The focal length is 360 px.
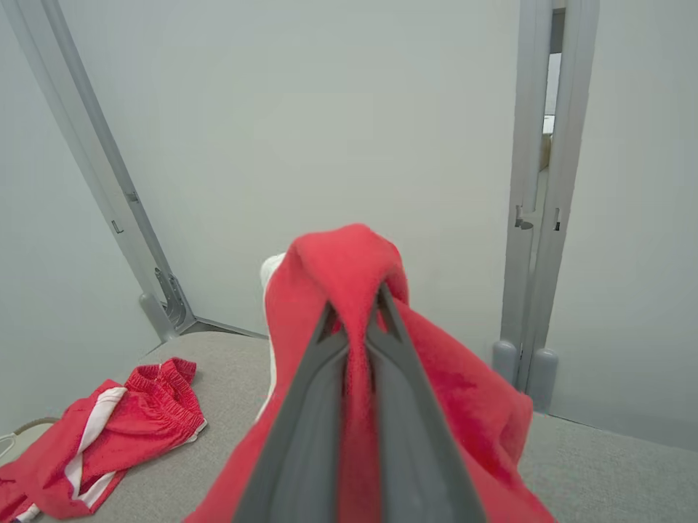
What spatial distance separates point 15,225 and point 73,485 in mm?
671

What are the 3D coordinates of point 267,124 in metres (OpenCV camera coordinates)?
(-0.147, -0.248, 0.646)

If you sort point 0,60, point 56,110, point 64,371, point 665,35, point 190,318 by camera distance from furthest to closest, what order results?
1. point 190,318
2. point 64,371
3. point 56,110
4. point 0,60
5. point 665,35

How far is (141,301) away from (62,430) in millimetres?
715

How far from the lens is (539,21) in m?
0.41

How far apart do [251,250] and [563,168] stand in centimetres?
62.6

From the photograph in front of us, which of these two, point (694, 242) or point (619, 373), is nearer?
point (694, 242)

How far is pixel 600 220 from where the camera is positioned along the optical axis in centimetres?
47.5

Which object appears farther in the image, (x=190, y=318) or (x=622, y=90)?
(x=190, y=318)

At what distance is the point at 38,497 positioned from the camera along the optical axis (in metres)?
0.33

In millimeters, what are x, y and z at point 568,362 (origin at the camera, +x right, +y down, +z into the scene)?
(364, 168, 592)

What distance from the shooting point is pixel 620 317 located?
518 millimetres

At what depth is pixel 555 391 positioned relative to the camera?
631 mm

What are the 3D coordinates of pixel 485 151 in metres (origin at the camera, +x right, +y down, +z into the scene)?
(0.191, -0.154, 0.502)

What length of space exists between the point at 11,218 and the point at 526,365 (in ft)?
3.55

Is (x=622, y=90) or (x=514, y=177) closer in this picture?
(x=622, y=90)

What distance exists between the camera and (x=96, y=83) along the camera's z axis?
0.81 metres

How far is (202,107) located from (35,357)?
2.294 ft

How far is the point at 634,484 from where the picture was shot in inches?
12.36

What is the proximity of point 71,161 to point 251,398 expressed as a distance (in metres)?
0.78

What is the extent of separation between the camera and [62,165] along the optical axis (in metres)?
0.82

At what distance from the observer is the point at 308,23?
20.73 inches

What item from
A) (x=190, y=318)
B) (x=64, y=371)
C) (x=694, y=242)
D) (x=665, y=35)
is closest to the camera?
(x=665, y=35)
